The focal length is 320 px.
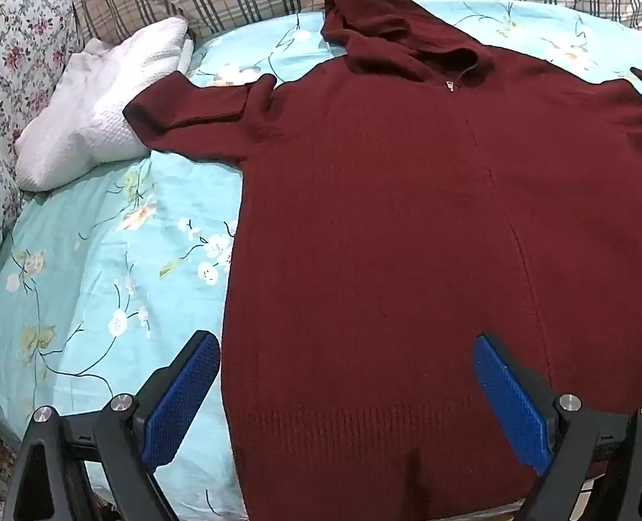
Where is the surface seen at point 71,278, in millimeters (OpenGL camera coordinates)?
(-295, -26, -300)

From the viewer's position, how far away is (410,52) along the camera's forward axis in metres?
0.378

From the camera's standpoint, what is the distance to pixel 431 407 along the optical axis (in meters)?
0.180

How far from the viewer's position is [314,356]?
0.696 ft

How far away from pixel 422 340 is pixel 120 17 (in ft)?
2.573

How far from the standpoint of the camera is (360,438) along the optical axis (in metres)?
0.179

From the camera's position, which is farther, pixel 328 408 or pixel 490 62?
pixel 490 62

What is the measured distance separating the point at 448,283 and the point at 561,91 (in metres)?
0.360

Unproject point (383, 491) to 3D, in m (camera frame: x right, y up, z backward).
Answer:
(0.035, -0.142, -0.159)

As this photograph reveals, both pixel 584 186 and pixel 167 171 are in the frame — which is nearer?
pixel 584 186

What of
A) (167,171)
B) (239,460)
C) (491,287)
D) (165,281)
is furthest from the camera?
(167,171)

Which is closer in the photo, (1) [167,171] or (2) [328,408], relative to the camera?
(2) [328,408]

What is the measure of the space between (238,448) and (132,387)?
113 millimetres

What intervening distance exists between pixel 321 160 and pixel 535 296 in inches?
8.97

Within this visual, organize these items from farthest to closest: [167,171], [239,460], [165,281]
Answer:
[167,171] > [165,281] > [239,460]

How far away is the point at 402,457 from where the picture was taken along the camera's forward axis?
168mm

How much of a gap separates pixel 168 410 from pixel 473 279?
0.209 metres

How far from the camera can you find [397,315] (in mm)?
215

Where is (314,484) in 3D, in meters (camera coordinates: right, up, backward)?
(-0.007, -0.140, -0.168)

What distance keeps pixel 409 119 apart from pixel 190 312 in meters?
0.292

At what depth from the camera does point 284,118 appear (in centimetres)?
35.7

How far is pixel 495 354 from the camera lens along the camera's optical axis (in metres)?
0.091

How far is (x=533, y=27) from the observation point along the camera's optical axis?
1.265 feet
